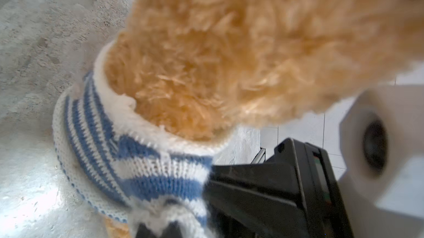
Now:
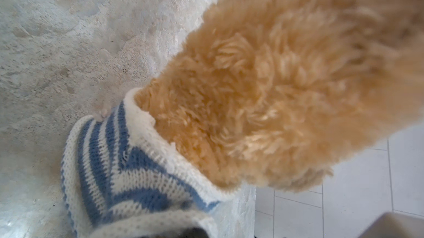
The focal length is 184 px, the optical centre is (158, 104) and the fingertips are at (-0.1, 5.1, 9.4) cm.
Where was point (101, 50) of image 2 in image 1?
[74, 6]
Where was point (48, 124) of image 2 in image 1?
[44, 100]
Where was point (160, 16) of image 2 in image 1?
out of view
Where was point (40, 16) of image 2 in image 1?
out of view
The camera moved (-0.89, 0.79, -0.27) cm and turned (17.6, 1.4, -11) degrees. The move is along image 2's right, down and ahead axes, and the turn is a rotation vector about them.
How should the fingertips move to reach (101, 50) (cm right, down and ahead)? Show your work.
Match in image 1: (74, 6)
Lens distortion: small
Without the rotation = (74, 6) rotated by (-17.6, -1.4, 11) degrees = (92, 57)
Shift in x = 92 - 101 = -9 px, too small to triangulate
Depth ≈ 16.6 cm
Right of the camera ≈ -5.2 cm
Down from the camera ≈ -4.5 cm
From the fingertips = (right, down, depth) - fingertips = (-5.2, -4.5, 16.6) - (-0.1, 5.1, 9.4) = (-5.1, -9.6, 7.2) cm
If I closed now, would that point be between the fingertips? no
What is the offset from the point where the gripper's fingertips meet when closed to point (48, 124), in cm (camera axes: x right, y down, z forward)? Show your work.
Match in image 1: (44, 100)
Lens distortion: small
Without the rotation = (44, 100) rotated by (-17.6, -1.4, 11) degrees = (32, 134)
Shift in x = 32 - 48 = -16 px
Pixels from centre = 32 - 158 = -126 px
Depth = (focal length × move right - pixels from centre × move ahead) / shift = (184 × (-0.89) - (-126) × (-0.27)) / (-16) = (-163.76 - 34.02) / (-16) = -197.78 / (-16) = 12.4 cm
Right of the camera = (x - centre x) × depth / focal length = (48 - 158) × 12.4 / 184 = -7.4 cm
Down from the camera = (y - centre y) × depth / focal length = (124 - 104) × 12.4 / 184 = 1.3 cm
From the fingertips = (right, down, depth) - fingertips = (-7.4, 1.3, 12.4) - (-0.1, 5.1, 9.4) = (-7.3, -3.8, 3.0) cm
If I closed now, would that point be between the fingertips? no
